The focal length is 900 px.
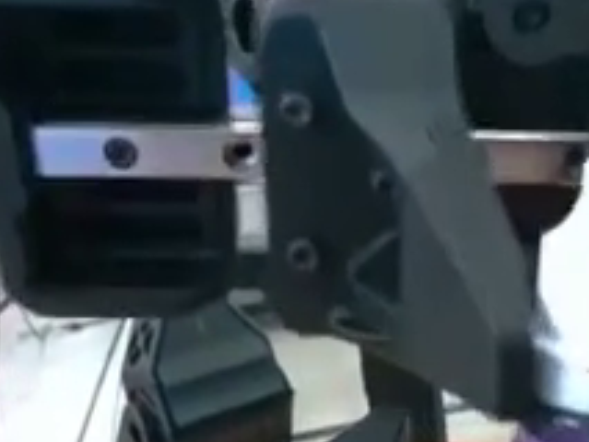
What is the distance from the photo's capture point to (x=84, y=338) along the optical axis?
13.311ft

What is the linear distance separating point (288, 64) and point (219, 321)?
1.190 feet

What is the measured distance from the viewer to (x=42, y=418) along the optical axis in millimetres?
3213

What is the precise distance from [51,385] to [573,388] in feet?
11.77

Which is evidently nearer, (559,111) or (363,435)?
(363,435)

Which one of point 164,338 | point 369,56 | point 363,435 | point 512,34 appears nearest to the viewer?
point 363,435

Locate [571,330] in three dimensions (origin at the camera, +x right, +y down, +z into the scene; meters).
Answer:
(0.027, 0.011, 0.086)

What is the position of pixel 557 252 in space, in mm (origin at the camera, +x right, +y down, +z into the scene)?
(27, 3, 89)

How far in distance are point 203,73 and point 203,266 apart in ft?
0.12

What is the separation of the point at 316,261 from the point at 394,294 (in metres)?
0.02

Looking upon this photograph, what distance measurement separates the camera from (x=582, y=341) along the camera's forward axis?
0.09m

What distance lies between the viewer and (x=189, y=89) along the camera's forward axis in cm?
17.0

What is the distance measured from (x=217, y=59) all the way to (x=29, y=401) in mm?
3403

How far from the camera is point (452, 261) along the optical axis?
102mm

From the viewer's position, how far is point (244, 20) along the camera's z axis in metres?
0.31

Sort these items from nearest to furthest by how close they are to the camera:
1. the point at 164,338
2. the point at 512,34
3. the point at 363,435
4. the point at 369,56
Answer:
the point at 363,435, the point at 369,56, the point at 512,34, the point at 164,338

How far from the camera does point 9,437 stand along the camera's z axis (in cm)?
309.6

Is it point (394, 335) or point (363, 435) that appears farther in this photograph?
point (394, 335)

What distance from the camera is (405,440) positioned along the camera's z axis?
0.322 feet

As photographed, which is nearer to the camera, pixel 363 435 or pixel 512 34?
pixel 363 435

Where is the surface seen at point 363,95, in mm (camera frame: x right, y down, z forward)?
(10, -18, 133)

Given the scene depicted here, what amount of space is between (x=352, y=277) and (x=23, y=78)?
6.6 cm

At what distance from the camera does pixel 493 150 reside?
0.524ft
